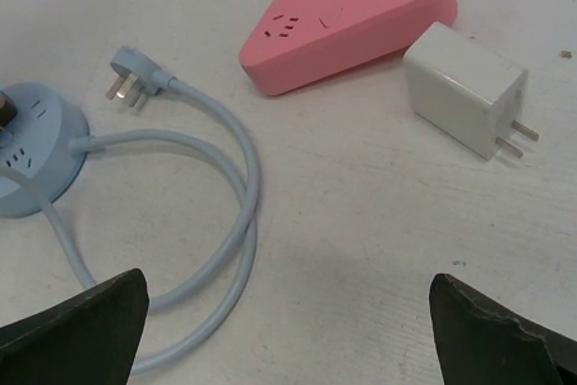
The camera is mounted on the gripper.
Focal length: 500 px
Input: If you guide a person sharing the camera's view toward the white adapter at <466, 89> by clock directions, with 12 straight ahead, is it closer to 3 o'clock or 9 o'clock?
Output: 3 o'clock
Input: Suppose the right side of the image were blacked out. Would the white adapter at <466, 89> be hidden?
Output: yes
